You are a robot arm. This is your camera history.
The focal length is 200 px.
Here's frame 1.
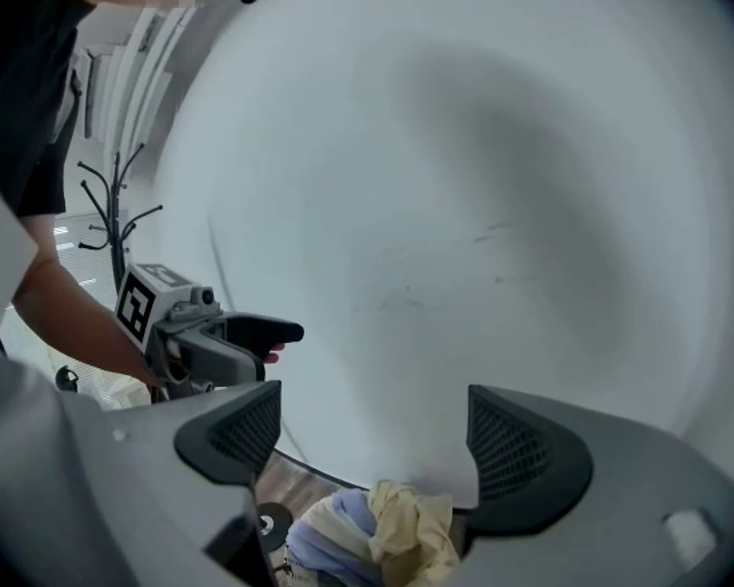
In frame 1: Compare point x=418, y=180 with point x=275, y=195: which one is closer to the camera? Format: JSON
{"estimate": "point x=418, y=180"}
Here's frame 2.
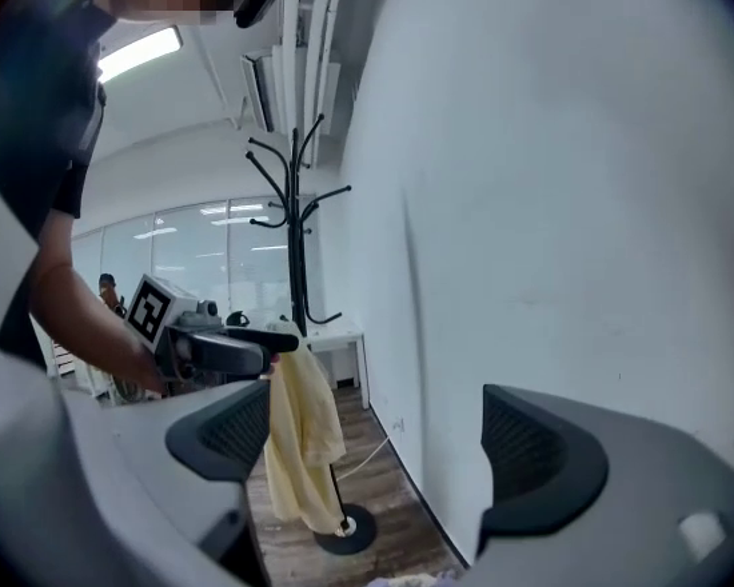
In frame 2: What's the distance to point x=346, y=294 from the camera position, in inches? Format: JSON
{"estimate_in": 91.0}
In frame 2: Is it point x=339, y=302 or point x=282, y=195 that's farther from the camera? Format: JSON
{"estimate": "point x=339, y=302"}
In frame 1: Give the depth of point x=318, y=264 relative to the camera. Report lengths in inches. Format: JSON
{"estimate_in": 19.3}
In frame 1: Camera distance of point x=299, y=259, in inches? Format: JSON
{"estimate_in": 20.4}
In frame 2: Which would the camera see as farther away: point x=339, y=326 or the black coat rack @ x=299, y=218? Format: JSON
{"estimate": "point x=339, y=326"}
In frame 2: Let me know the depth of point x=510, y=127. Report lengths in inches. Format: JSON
{"estimate_in": 10.0}
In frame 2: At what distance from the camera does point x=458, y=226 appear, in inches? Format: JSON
{"estimate_in": 18.2}
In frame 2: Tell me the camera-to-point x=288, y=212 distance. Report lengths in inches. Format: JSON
{"estimate_in": 23.7}
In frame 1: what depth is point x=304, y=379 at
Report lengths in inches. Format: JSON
{"estimate_in": 25.8}
